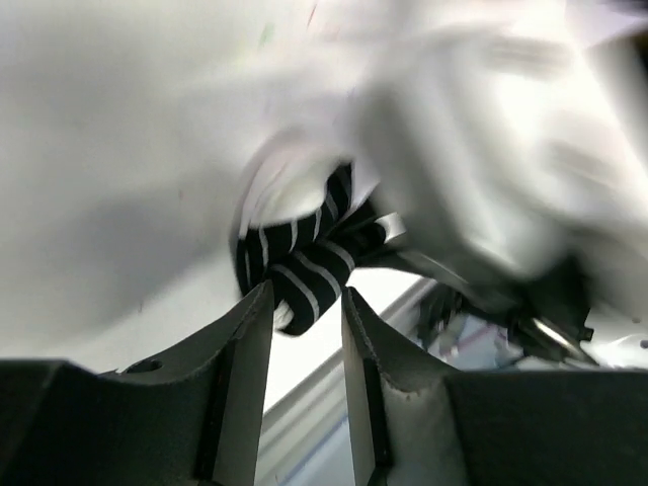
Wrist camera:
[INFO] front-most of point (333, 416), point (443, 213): Point (443, 213)
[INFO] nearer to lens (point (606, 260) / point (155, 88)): Point (606, 260)
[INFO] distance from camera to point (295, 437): 28.9 cm
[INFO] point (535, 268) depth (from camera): 6.3 cm
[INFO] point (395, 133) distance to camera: 7.1 cm
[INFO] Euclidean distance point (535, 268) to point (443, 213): 1.7 cm
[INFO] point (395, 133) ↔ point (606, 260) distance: 4.0 cm
